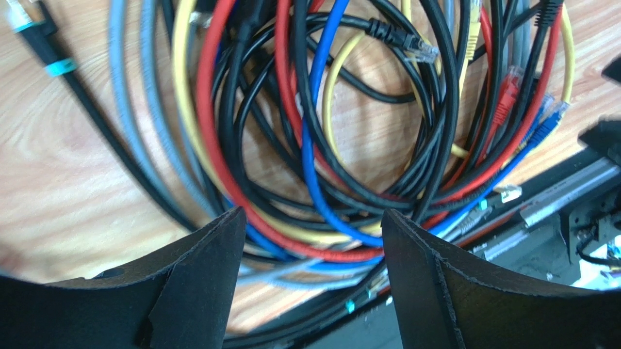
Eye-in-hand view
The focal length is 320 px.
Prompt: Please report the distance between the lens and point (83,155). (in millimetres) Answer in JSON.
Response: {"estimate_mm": 167}

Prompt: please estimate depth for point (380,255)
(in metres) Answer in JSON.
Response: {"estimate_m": 0.208}

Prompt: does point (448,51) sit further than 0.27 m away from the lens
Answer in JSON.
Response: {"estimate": false}

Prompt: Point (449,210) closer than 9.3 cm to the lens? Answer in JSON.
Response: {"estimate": false}

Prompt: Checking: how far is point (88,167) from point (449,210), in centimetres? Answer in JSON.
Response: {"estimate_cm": 22.8}

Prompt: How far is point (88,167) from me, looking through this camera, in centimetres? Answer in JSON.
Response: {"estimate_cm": 16.9}

